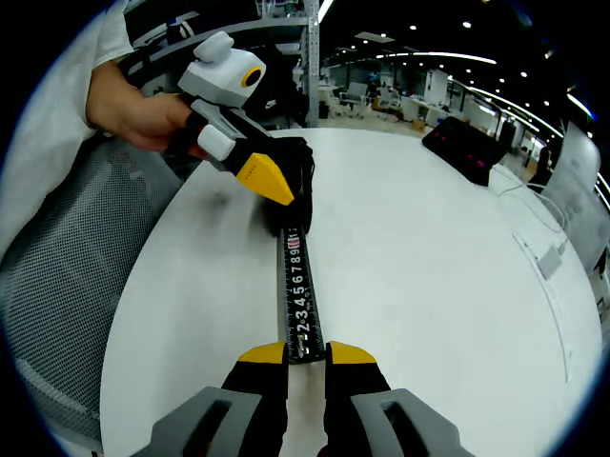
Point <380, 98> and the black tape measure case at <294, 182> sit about 5.211 meters from each other.
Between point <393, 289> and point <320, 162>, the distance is 0.264 meters.
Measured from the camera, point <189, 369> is 0.114 meters away.
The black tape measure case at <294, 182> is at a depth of 0.178 meters.
